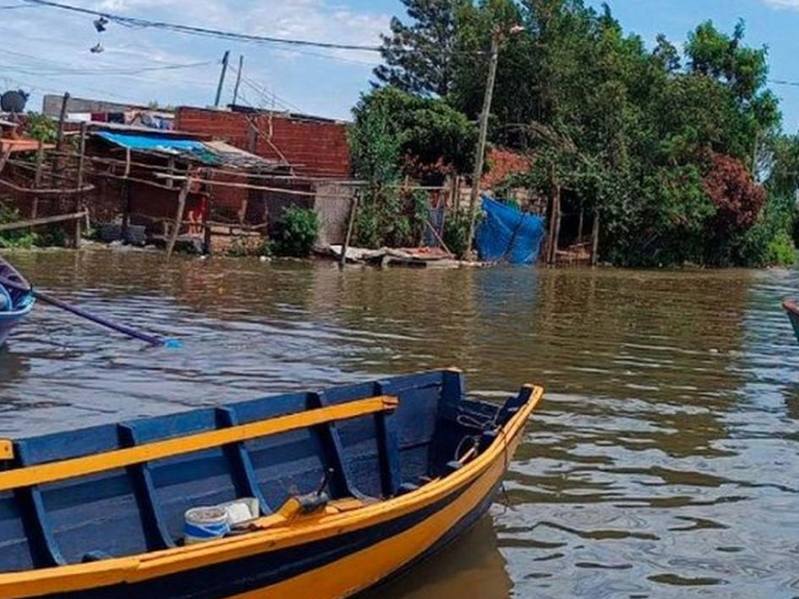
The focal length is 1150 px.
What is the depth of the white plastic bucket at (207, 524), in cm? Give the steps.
Endpoints: (183, 524), (231, 524)
Real span ~ 23.0 cm
Span in pixels = 231 - 183 = 48 px
Distance = focal length * real span / span in pixels = 1150 * 23.0 / 48 = 551.0 cm
